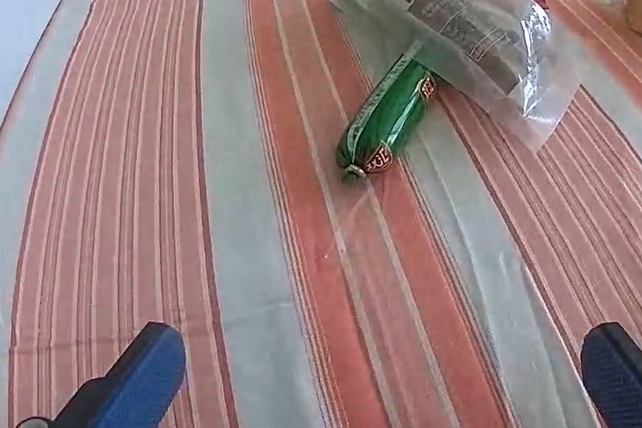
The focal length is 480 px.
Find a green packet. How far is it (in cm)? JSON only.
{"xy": [384, 122], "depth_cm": 17.8}
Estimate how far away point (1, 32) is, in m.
0.20
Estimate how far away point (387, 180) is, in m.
0.19
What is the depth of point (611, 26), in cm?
28.6
